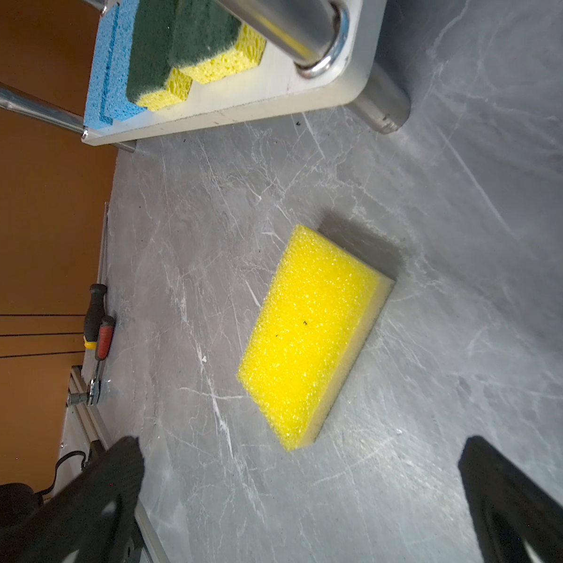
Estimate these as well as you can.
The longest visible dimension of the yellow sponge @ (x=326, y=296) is 11.1 centimetres.
